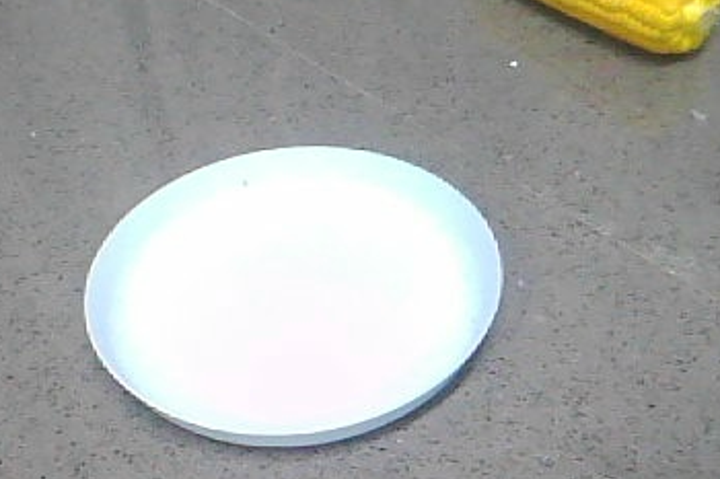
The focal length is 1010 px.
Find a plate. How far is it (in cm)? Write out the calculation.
Pixel: (289, 297)
Opposite edges: (85, 296), (500, 296)
Size in pixels = 500 - 85 = 415 px
Physical size ≈ 18.2 cm
Depth = focal length · physical size / size in pixels = 1010 · 18.2 / 415 = 44.3 cm
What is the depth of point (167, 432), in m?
0.416
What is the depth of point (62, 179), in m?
0.543
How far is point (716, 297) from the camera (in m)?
0.438
